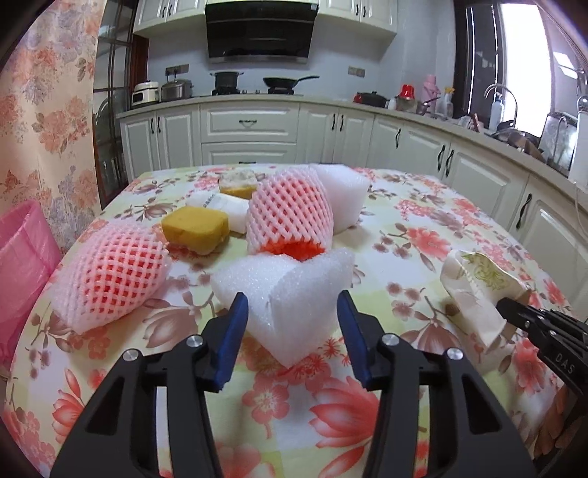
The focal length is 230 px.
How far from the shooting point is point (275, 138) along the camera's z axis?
1552mm

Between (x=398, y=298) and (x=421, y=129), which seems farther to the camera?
(x=421, y=129)

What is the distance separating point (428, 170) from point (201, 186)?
41.56 inches

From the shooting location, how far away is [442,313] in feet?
0.56

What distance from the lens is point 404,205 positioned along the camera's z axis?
0.36 m

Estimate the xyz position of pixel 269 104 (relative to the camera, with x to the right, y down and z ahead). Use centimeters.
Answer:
(-16.8, -98.1, 140.2)

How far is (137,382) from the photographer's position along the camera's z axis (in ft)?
0.17

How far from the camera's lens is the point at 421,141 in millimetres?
978

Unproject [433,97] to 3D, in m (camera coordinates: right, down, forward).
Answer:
(1.011, -1.044, 1.150)

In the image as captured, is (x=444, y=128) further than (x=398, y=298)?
Yes

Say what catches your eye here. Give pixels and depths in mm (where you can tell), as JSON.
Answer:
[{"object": "white foam wrap", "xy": [284, 290]}, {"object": "pink bin bag", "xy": [22, 253]}, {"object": "yellow sponge", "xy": [194, 228], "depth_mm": 203}]

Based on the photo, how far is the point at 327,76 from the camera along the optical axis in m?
1.71

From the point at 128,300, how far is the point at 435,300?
27.0 centimetres

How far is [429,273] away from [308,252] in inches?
5.69

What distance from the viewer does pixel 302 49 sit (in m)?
1.44

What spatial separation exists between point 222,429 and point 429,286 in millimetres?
220

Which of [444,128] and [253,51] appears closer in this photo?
[444,128]

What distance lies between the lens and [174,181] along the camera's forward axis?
38.0cm
